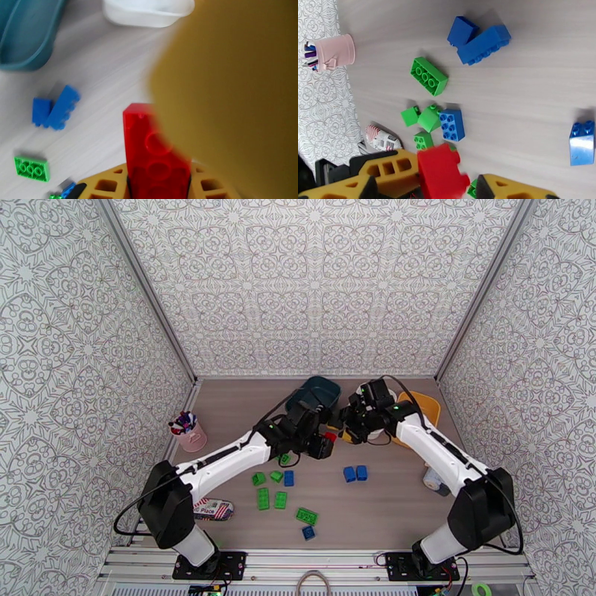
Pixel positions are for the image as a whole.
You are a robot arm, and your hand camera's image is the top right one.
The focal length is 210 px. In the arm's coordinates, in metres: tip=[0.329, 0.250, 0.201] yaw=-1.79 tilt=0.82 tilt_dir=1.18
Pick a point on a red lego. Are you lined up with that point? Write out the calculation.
Red lego: at (441, 177)
Where the gripper would land, going straight down: (450, 173)
Error right in the image ≈ -0.003 m
Error up in the image ≈ -0.003 m
Image right, in the arm's axes = (cos(yaw), sin(yaw)) = (cos(-1.79), sin(-1.79)) = (-0.217, -0.976)
Image up, in the arm's axes = (-sin(yaw), cos(yaw)) = (0.976, -0.217)
Move = error right × image right + error up × image up = -0.003 × (-0.217, -0.976) + (-0.003) × (0.976, -0.217) = (-0.002, 0.004) m
Target = tip + move = (0.329, 0.250) + (-0.002, 0.004) = (0.327, 0.254) m
Length of the move = √((-0.002)² + 0.004²) = 0.004 m
Lined up (within 0.02 m)? 0.004 < 0.02, so yes
